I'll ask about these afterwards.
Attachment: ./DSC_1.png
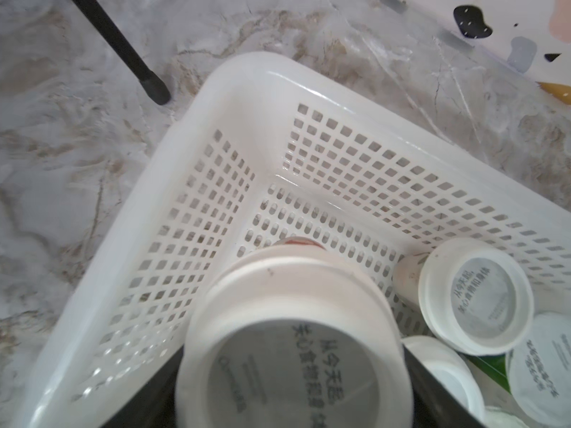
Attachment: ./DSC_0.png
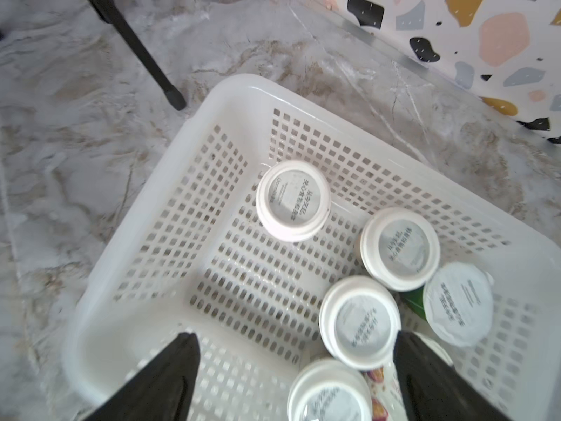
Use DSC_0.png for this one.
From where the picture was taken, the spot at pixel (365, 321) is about 21.0cm away.
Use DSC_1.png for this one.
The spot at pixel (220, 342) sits 6.7cm from the camera.
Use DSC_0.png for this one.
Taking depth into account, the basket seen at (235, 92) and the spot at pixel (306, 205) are 11.2cm apart.
